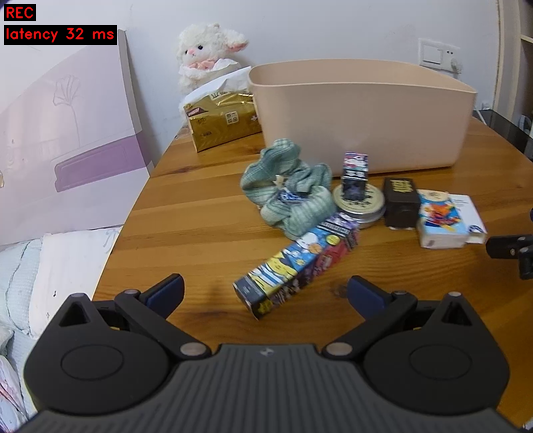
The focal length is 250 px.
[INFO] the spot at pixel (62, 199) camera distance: 62.1 cm
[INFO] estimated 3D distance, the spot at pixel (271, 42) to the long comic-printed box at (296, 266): 57.9 cm
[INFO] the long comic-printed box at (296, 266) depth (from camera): 18.0 cm
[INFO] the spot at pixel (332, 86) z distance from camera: 20.3 cm
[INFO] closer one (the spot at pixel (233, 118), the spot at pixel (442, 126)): the spot at pixel (442, 126)
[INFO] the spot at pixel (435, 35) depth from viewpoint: 46.0 cm
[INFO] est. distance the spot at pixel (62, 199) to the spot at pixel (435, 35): 128.9 cm
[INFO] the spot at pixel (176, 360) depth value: 5.7 cm
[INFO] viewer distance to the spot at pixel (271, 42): 51.2 cm
